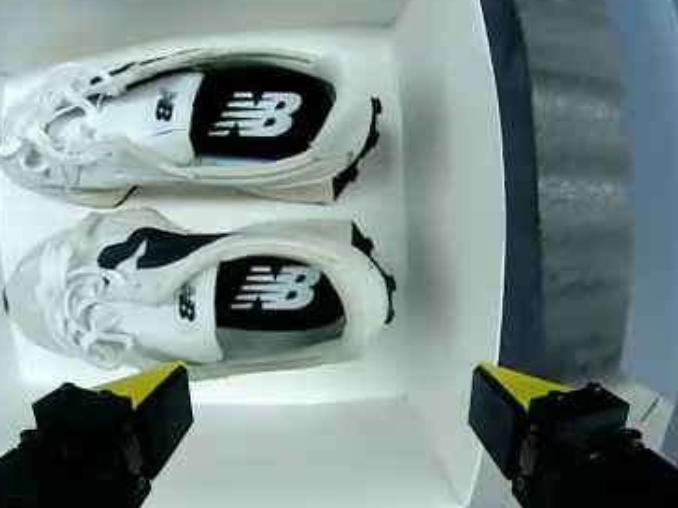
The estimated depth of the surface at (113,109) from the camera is 188 millimetres.
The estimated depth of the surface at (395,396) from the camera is 305 millimetres.
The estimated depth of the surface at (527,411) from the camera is 74 millimetres.
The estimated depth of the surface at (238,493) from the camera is 186 millimetres.
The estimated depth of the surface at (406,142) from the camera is 278 millimetres.
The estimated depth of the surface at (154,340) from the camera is 195 millimetres.
